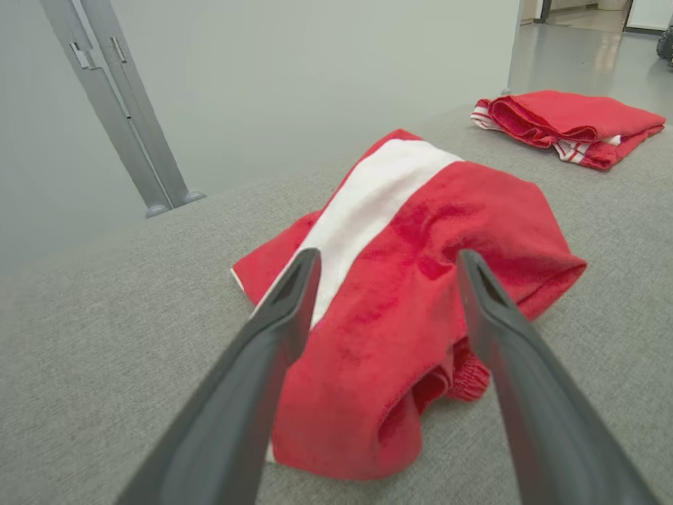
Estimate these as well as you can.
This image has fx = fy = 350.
Between the garment located at (420, 280) and the surface at (41, 239), the object deeper in the scene is the surface at (41, 239).
The estimated depth of the surface at (268, 226) from the camera is 30.0 cm.
When the surface at (397, 21) and the surface at (304, 456) are compared by distance to the camera, the closer is the surface at (304, 456).
In this photo, of the surface at (234, 369) and the surface at (400, 200), the one closer to the camera is the surface at (234, 369).
The surface at (391, 266) is at a depth of 14.1 cm.
